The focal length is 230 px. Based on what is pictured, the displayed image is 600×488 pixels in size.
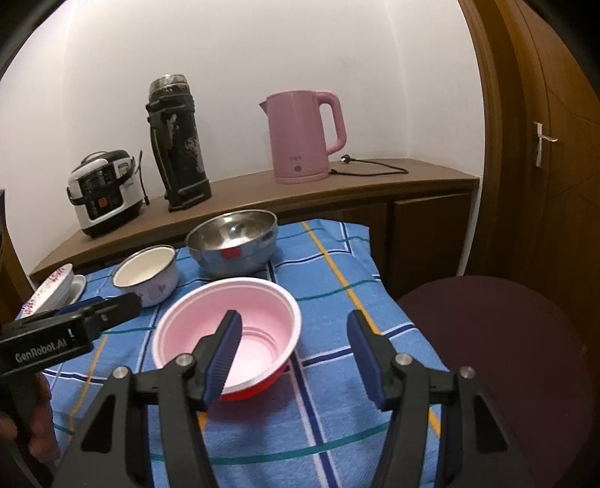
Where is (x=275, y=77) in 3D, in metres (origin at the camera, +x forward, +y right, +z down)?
(0.612, -0.060, -0.613)

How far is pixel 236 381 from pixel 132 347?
5.51 inches

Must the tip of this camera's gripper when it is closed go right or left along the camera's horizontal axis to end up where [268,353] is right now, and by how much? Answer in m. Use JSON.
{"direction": "left", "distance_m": 0.023}

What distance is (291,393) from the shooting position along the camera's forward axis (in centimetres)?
15.3

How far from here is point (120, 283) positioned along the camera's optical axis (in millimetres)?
259

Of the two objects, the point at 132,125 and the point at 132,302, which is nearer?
the point at 132,302

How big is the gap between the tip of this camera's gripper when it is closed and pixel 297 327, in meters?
0.021

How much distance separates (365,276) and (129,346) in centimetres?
29.5

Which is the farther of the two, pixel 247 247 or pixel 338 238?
pixel 338 238

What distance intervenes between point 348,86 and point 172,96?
0.622 m

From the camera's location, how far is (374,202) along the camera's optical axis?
18.91 inches

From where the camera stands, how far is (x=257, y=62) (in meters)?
0.571

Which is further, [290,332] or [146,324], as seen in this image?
[146,324]

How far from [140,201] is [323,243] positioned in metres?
0.530

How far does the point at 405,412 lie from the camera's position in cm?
4.7

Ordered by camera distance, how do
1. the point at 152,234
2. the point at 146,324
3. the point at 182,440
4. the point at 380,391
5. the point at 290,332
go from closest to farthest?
the point at 182,440 → the point at 380,391 → the point at 290,332 → the point at 146,324 → the point at 152,234

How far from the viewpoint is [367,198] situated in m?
0.472

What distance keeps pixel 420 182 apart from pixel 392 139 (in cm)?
44.6

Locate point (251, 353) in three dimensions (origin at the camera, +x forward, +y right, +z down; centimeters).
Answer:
(19.1, -3.7, 8.6)

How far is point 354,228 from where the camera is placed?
416mm

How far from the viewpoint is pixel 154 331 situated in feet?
0.734

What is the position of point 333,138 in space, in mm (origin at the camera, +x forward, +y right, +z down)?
(757, 148, -434)

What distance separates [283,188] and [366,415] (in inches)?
18.05

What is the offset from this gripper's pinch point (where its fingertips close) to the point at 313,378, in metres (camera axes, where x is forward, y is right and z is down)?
(0.035, 0.015, 0.059)

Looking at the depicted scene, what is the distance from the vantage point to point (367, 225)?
1.639 ft

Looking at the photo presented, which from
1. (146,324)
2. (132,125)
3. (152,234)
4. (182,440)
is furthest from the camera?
(132,125)

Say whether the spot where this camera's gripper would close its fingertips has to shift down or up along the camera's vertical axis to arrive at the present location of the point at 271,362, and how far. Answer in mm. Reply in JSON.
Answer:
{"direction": "down", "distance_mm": 53}
